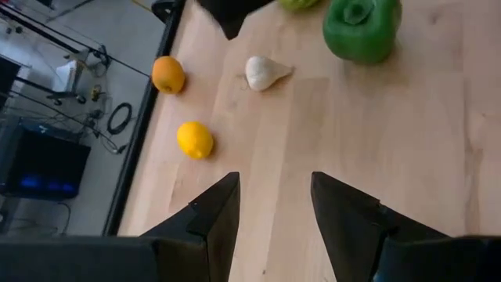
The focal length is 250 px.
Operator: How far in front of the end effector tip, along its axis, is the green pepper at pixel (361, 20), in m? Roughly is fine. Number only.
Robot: 0.19
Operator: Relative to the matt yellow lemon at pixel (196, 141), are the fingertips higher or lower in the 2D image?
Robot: Lower
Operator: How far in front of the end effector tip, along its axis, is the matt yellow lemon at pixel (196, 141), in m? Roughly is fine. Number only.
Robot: 0.25
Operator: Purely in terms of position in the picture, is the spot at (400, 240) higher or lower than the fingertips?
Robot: Lower
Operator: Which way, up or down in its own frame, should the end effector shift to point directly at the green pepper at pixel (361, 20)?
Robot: up
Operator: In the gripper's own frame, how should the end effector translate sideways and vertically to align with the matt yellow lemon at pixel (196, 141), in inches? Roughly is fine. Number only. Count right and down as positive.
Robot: [-4, 3]
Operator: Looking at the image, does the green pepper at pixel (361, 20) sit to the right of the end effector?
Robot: Yep
